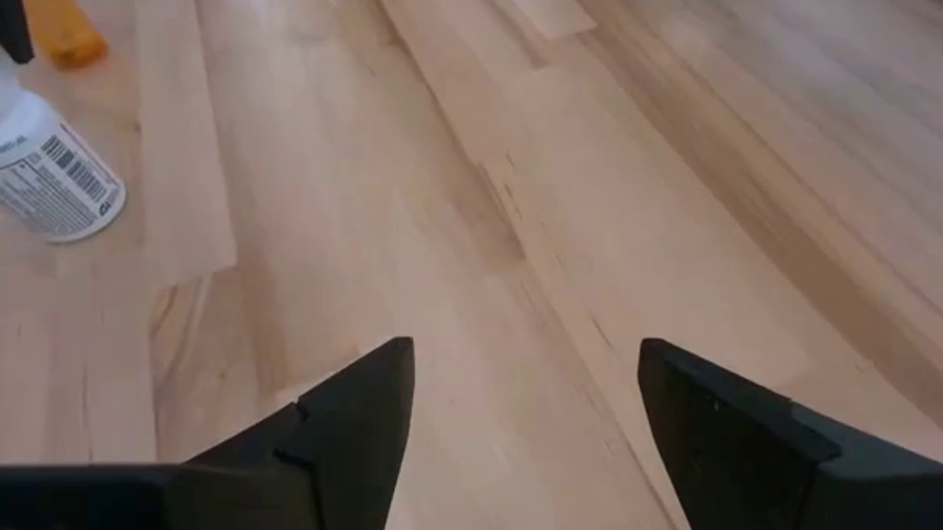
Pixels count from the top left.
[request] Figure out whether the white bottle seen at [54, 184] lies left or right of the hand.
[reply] It's left for the white bottle seen at [54, 184].
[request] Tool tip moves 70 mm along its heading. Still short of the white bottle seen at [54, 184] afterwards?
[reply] Yep
